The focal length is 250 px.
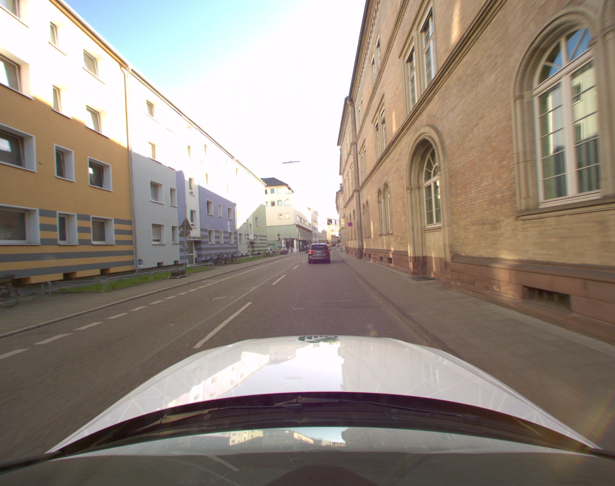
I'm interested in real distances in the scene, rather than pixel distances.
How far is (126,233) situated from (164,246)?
3.19m

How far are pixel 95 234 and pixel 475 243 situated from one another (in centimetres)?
1599

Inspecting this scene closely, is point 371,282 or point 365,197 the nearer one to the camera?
point 371,282

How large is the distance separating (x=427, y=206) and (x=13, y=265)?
49.4 feet

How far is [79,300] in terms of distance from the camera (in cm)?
826

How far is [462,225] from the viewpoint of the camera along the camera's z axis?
20.3 feet

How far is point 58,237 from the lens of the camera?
34.3ft

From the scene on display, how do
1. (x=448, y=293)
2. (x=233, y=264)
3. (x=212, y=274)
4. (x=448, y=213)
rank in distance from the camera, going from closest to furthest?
(x=448, y=293) → (x=448, y=213) → (x=212, y=274) → (x=233, y=264)

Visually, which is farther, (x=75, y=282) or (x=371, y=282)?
(x=75, y=282)

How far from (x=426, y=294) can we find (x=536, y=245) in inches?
105

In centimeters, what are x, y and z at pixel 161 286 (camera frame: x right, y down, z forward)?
(-635, 186, 1101)

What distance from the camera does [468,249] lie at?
601 cm

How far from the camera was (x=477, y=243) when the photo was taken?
5605 mm

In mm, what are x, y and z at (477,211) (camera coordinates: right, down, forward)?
(3926, -724, 5567)

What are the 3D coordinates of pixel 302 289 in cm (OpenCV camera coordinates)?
(-14, 155, 825)

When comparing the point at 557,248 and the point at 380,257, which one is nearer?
the point at 557,248

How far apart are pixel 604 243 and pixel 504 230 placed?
5.70ft

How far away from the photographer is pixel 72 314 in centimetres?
670

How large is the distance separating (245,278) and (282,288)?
13.8 feet

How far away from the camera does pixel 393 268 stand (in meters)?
12.0

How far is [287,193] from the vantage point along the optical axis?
56706 millimetres

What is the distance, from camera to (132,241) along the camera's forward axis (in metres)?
14.4

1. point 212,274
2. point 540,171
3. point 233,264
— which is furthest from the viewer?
point 233,264
